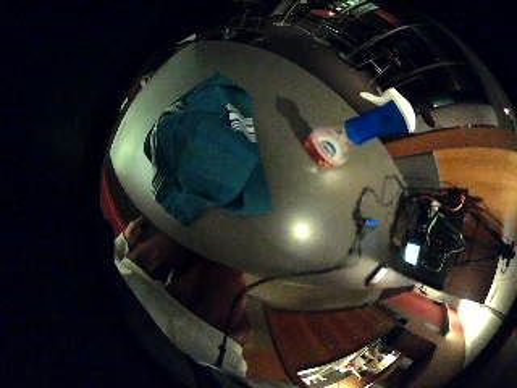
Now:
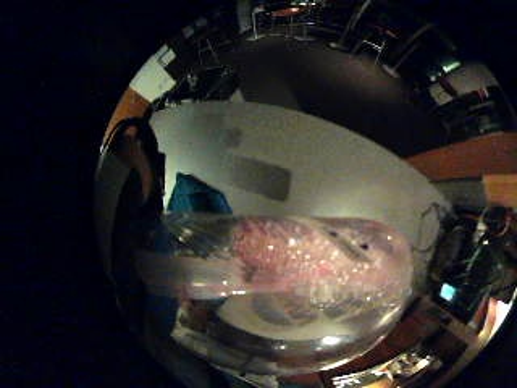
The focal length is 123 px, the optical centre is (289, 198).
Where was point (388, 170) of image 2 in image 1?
hidden
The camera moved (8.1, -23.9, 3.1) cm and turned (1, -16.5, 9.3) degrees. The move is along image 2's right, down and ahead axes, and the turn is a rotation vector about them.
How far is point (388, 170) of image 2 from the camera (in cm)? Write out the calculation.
Same point in image 1: hidden, so can't triangulate
Estimated depth ≈ 26.8 cm
